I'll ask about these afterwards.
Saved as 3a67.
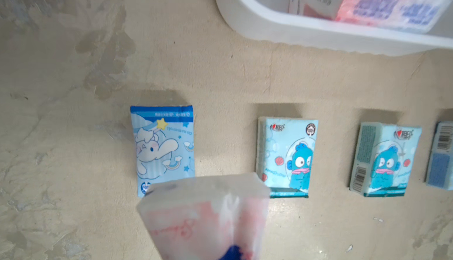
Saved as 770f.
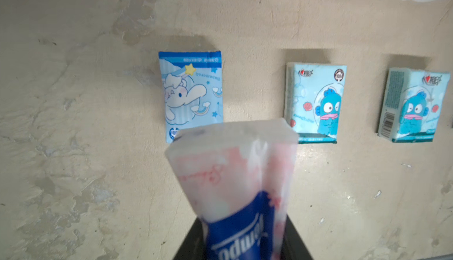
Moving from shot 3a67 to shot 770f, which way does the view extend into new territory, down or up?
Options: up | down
down
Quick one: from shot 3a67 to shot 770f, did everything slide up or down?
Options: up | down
up
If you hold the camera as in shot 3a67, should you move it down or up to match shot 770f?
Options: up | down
down
